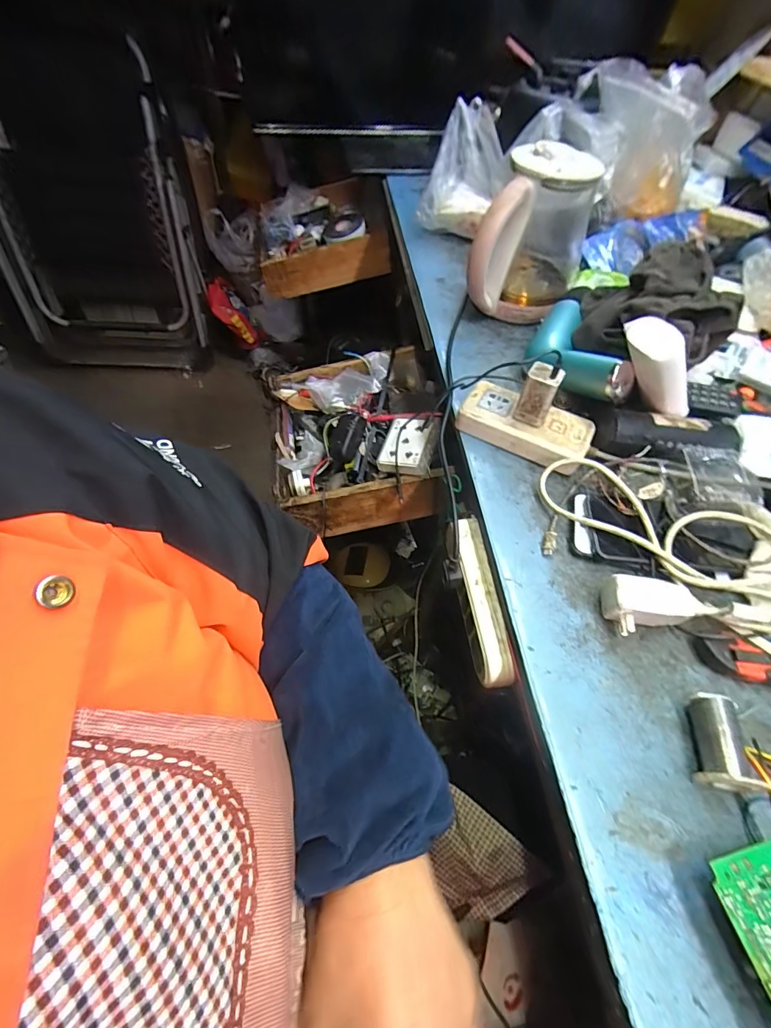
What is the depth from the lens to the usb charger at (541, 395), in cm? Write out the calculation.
Edges: (549, 364), (524, 424)
True size across the line of sight ~ 7.1 cm
Apparent size = sqrt((549 - 524)**2 + (424 - 364)**2) = 65 px
Focal length ~ 430 px
Distance = focal length * true size / apparent size = 430 * 7.1 / 65 = 47.0 cm
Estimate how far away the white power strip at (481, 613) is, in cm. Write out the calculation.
Edges: (458, 519), (500, 688)
True size across the line of sight ~ 18.2 cm
Apparent size = sqrt((500 - 458)**2 + (688 - 519)**2) = 174 px
Distance = focal length * true size / apparent size = 430 * 18.2 / 174 = 45.0 cm
